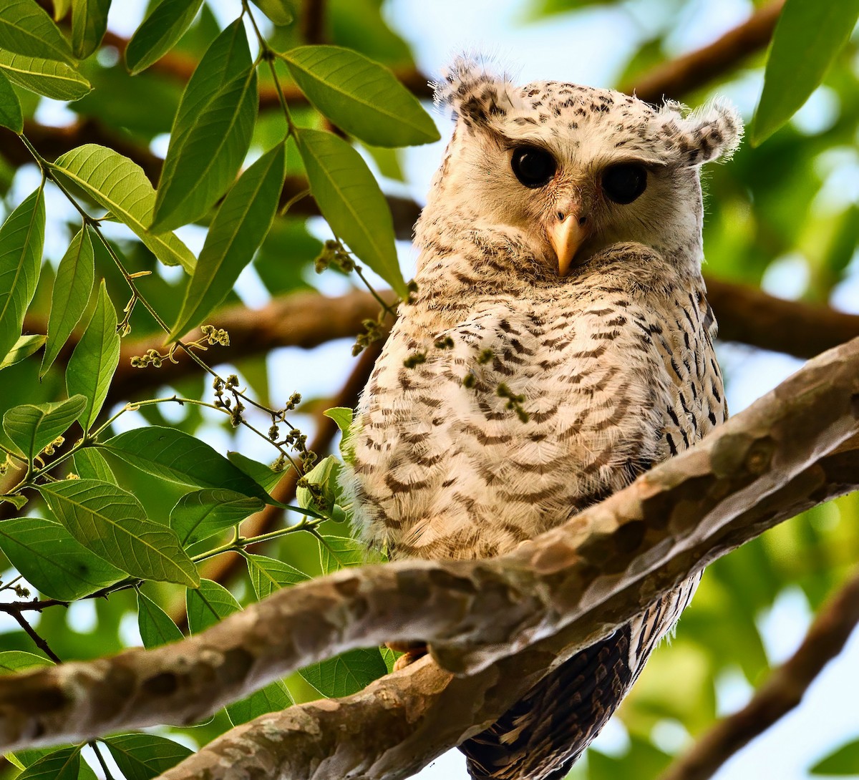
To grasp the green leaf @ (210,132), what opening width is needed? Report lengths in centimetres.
Approx. 4.9 cm.
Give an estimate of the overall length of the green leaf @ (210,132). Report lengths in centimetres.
Approx. 14.0 cm.
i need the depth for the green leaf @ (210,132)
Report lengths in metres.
Approx. 1.007 m.
